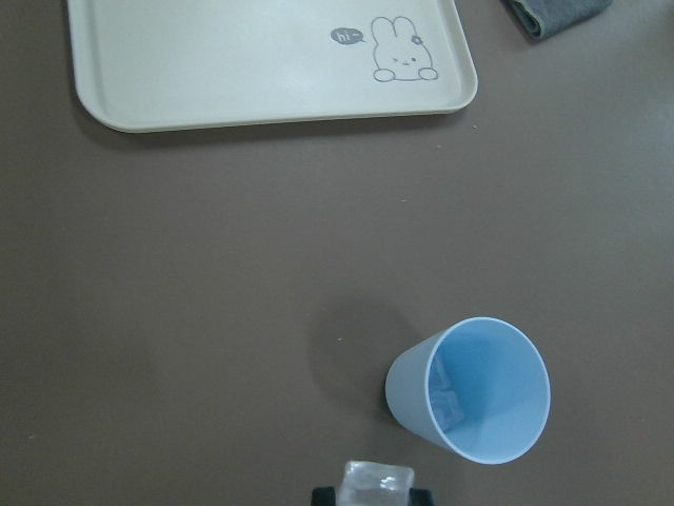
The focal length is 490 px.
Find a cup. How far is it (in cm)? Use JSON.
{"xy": [469, 389], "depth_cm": 32.4}
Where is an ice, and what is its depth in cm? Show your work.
Pixel: (371, 484)
Edge pixels: (342, 483), (412, 483)
Span in the image = 412 - 342 = 70 px
True span: about 2.4 cm
Depth = focal length * true span / span in the image = 490 * 2.4 / 70 = 16.8 cm
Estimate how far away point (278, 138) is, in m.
0.361
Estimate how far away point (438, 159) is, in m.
0.396
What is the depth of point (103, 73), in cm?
33.4
